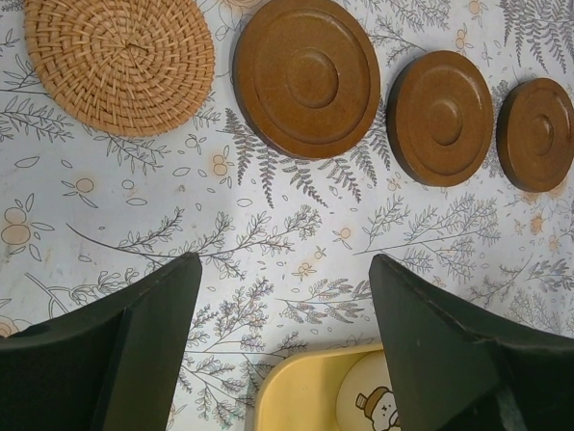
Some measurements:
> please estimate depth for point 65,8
0.195 metres, roughly.
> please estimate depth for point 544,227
0.384 metres, roughly.
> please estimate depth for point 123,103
0.208 metres, roughly.
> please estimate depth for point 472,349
0.067 metres, roughly.
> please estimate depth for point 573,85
0.386 metres, roughly.
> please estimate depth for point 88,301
0.215 metres, roughly.
